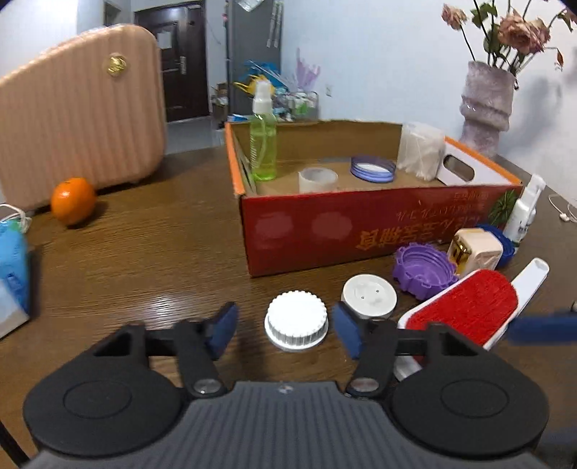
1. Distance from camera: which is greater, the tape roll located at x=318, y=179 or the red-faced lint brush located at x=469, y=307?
tape roll
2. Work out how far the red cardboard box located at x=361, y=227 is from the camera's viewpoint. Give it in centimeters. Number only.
19.8
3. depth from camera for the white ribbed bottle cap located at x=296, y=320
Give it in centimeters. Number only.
15.8
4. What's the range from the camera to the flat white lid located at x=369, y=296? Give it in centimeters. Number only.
18.2
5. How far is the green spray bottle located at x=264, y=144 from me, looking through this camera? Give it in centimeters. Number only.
31.6
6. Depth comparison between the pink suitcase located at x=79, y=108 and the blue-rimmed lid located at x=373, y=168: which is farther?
blue-rimmed lid
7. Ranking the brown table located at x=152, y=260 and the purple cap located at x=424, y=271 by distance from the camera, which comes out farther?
brown table
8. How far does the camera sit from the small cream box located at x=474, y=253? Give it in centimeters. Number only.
17.6
